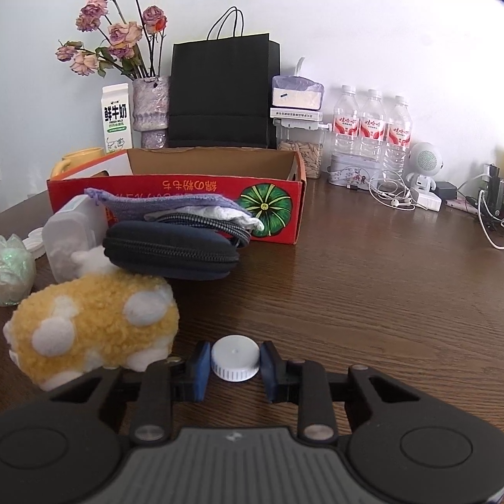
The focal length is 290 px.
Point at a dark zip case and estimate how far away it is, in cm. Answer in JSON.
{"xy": [172, 252], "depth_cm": 13.0}
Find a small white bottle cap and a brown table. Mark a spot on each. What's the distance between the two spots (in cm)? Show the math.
Small white bottle cap: at (234, 355), depth ≈ 13.9 cm
Brown table: at (370, 310), depth ≈ 21.5 cm
Gap across the image ≈ 11.1 cm
Depth gap = 21.5 - 13.9 = 7.6 cm
Total distance = √(gap across the image² + depth gap²) = √(11.1² + 7.6²) = 13.5 cm
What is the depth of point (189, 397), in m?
0.095
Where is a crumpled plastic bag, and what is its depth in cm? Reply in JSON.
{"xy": [4, 271], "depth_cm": 18.6}
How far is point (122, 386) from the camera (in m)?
0.086
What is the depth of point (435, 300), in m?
0.225
